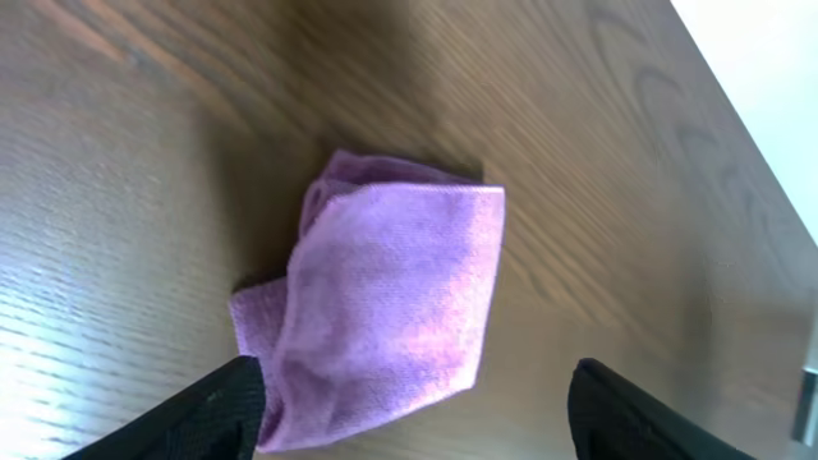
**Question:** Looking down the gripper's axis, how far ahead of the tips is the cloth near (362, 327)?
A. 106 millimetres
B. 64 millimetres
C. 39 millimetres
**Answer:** A. 106 millimetres

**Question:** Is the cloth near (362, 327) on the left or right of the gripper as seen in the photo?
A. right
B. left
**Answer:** B. left

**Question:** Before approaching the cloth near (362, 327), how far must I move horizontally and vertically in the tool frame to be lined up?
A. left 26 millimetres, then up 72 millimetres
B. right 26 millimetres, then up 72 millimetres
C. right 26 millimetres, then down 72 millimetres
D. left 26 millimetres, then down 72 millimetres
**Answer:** D. left 26 millimetres, then down 72 millimetres

